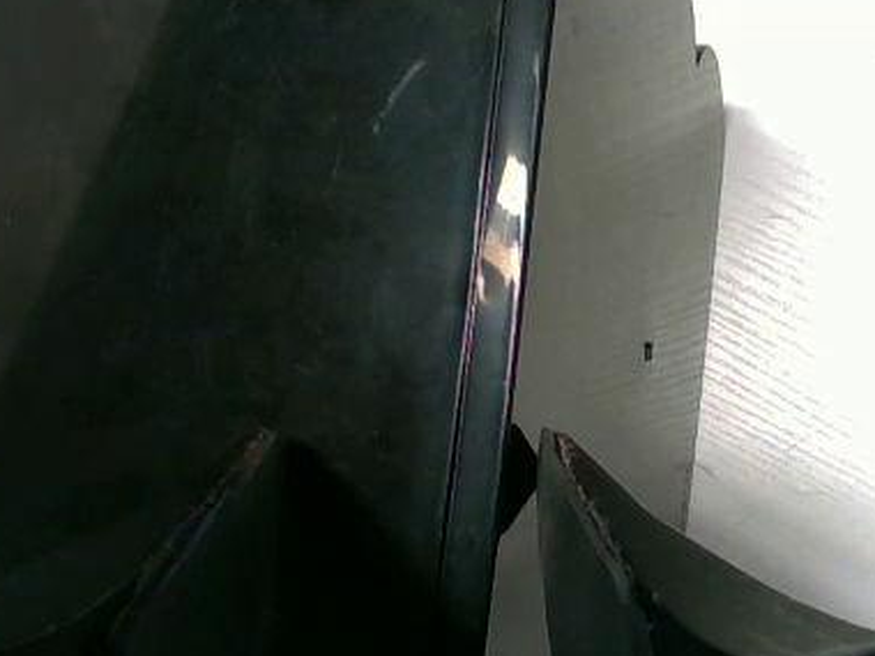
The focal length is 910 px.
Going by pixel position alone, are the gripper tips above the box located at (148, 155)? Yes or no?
No.
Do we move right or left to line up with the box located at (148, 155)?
My answer: left.
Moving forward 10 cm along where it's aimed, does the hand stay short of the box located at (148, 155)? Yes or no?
No
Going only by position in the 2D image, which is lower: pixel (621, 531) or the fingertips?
In the 2D image, pixel (621, 531) appears lower than the fingertips.
